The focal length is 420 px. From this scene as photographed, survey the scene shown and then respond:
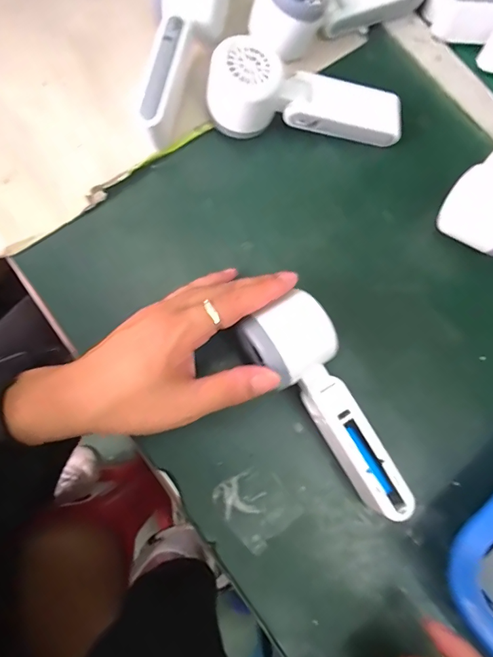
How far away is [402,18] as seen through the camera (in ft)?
1.354

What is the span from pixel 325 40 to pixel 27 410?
40.7 cm

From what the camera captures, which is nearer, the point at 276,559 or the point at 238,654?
the point at 276,559

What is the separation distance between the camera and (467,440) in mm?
324

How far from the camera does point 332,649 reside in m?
0.281

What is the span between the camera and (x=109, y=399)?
256mm

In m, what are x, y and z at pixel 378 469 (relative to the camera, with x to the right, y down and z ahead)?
(0.086, 0.092, 0.274)

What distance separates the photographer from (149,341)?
0.259 m

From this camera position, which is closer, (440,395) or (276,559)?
(276,559)

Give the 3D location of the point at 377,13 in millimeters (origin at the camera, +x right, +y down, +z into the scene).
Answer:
(123, -295, 393)

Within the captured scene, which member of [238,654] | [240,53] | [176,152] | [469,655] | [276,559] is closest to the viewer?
[469,655]

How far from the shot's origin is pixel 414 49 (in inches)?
15.98

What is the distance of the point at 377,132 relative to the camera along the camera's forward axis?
0.363 meters

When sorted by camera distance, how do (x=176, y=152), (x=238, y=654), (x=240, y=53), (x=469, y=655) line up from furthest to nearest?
(x=238, y=654), (x=176, y=152), (x=240, y=53), (x=469, y=655)

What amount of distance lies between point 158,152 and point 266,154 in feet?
0.306

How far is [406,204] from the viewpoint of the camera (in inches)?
14.27

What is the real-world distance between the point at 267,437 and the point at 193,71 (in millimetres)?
331

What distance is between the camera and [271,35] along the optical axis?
361mm

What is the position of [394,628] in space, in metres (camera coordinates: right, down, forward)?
(0.101, 0.205, 0.287)

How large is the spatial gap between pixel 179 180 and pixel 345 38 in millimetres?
216

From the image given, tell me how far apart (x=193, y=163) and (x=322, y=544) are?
32.1cm

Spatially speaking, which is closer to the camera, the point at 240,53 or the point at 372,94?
the point at 240,53

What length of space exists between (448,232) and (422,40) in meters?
0.211
